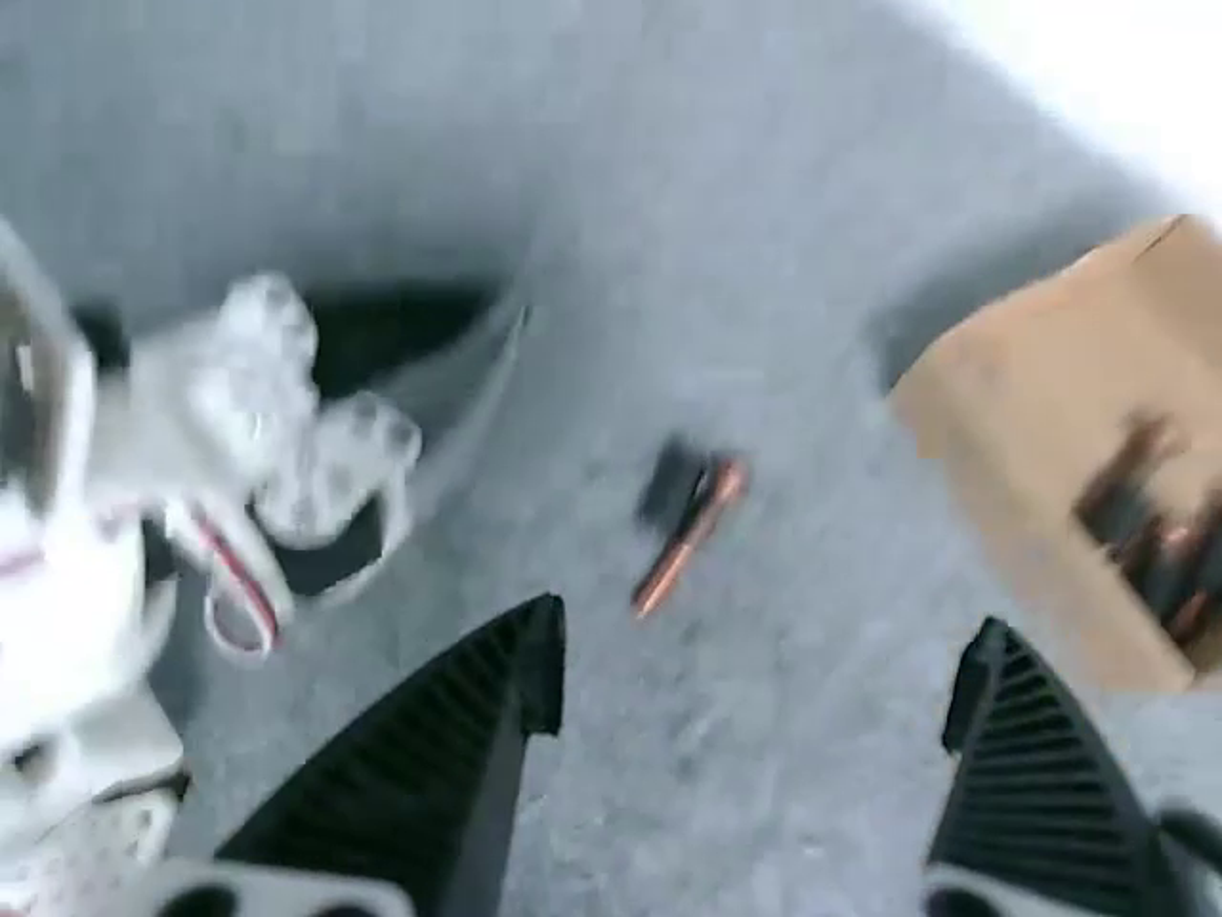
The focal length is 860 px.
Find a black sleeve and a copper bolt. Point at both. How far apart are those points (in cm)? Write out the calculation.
Black sleeve: pixel (669, 484), depth ≈ 35.8 cm
Copper bolt: pixel (673, 562), depth ≈ 34.1 cm
Gap in the image plane ≈ 3.1 cm
Depth gap = 35.8 − 34.1 = 1.7 cm
Distance = √(gap in the image plane² + depth gap²) = √(3.1² + 1.7²) = 3.5 cm
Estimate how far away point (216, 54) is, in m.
0.42
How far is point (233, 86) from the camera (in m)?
0.42
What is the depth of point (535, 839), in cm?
30.8
